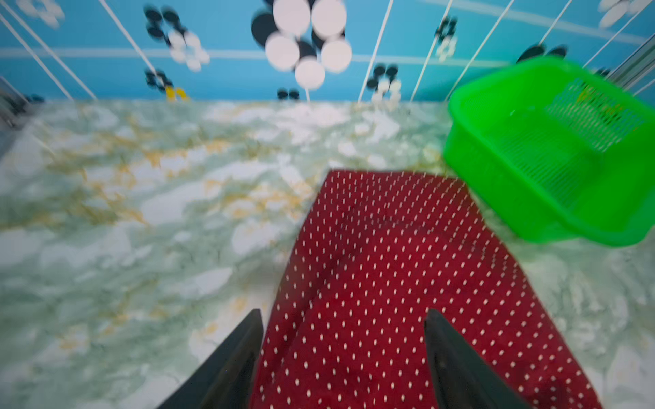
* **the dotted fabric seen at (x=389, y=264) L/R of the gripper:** Right
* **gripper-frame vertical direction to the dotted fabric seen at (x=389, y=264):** Down
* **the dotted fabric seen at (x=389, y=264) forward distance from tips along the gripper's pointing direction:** 14 cm
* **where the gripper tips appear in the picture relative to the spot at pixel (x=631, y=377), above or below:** Above
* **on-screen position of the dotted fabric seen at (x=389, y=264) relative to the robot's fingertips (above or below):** Above
